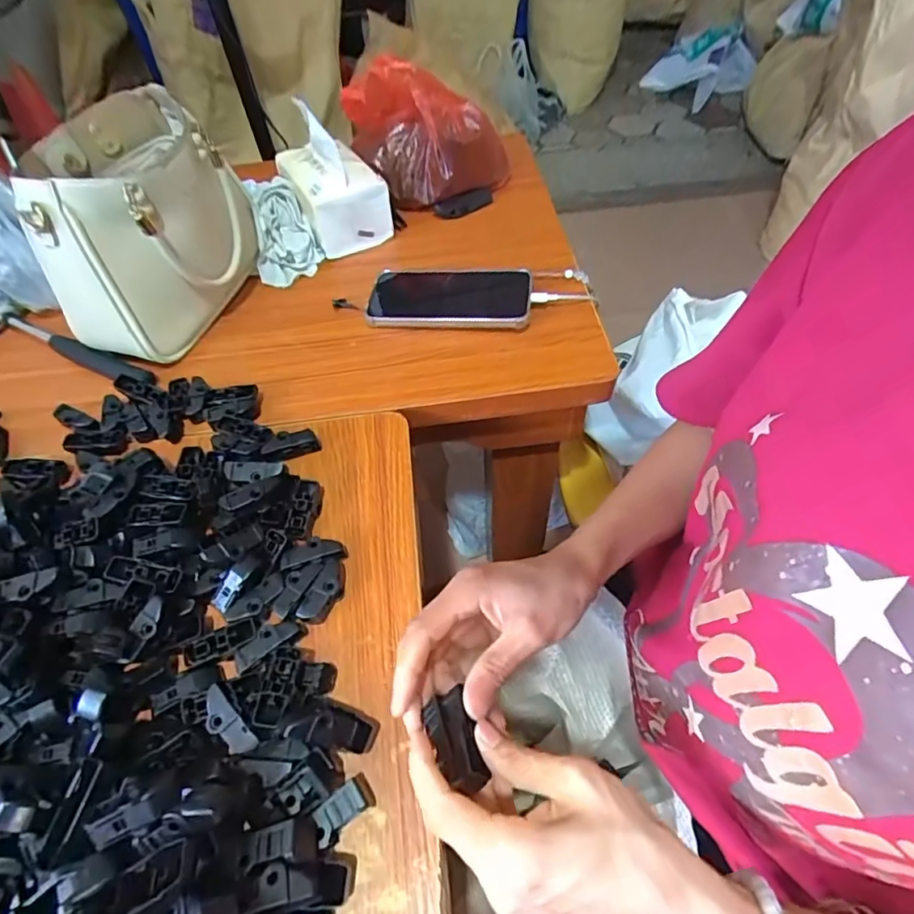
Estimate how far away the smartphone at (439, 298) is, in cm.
56.9
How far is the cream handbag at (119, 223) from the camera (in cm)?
53.3
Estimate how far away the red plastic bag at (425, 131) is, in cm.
64.5
